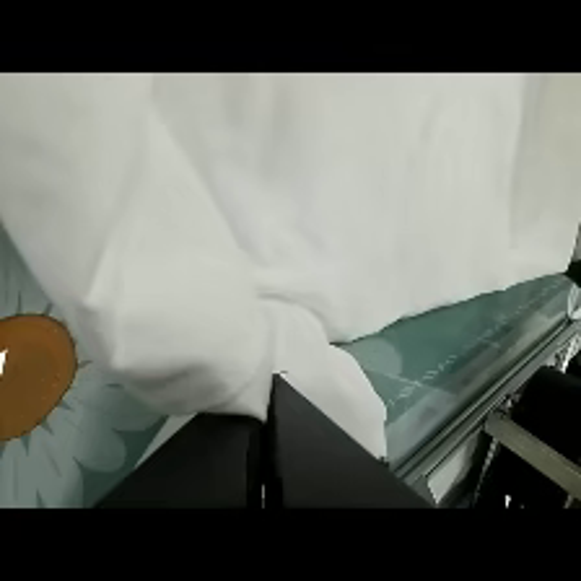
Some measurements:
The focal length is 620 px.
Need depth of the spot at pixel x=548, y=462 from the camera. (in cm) around 63.6 cm
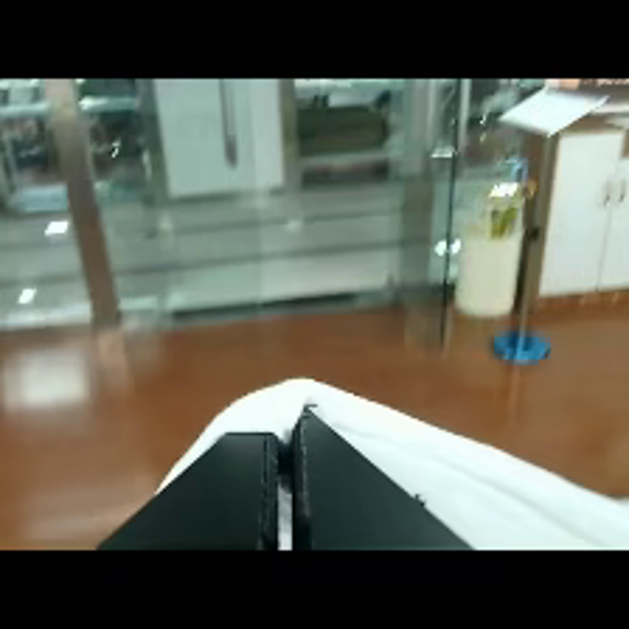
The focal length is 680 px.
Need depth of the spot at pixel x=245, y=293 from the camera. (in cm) around 155.3 cm
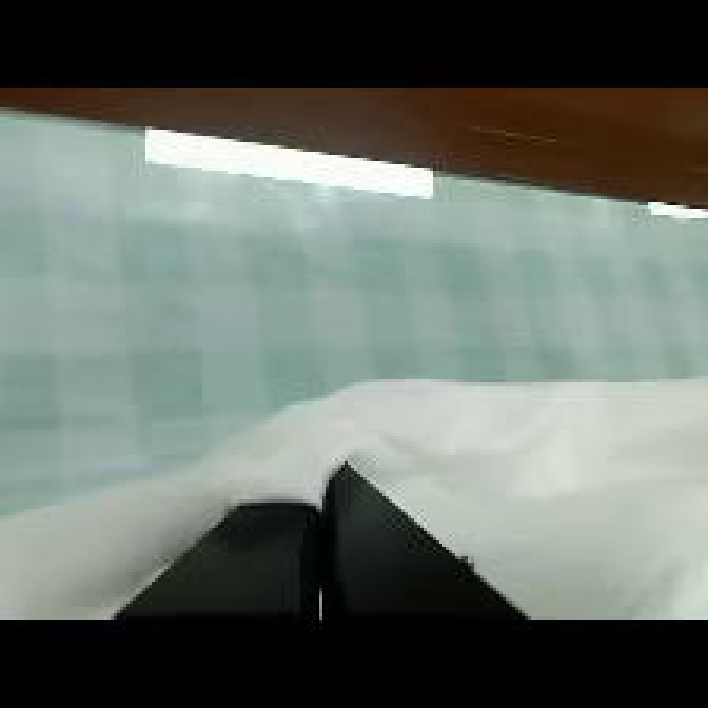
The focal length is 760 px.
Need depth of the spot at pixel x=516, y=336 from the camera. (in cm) around 55.4 cm
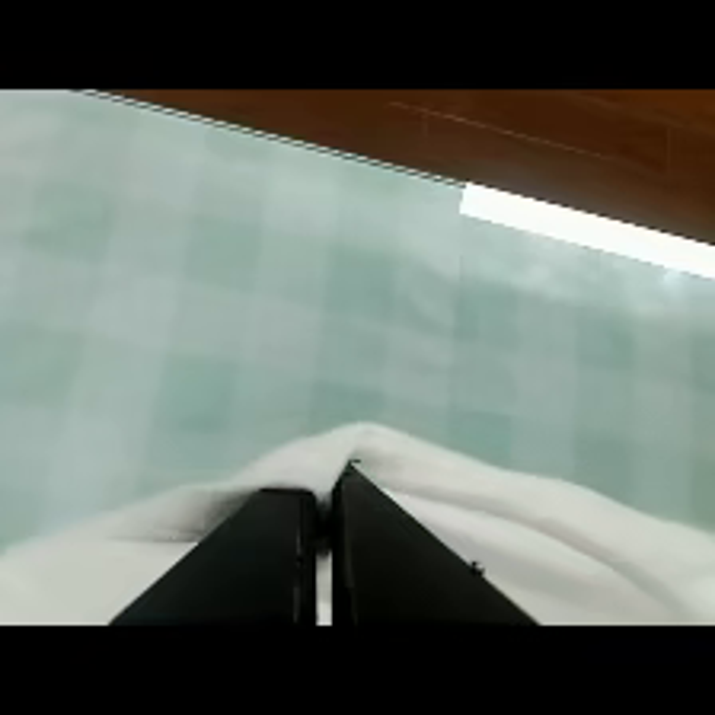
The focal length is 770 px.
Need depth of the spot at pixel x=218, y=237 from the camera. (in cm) around 40.2 cm
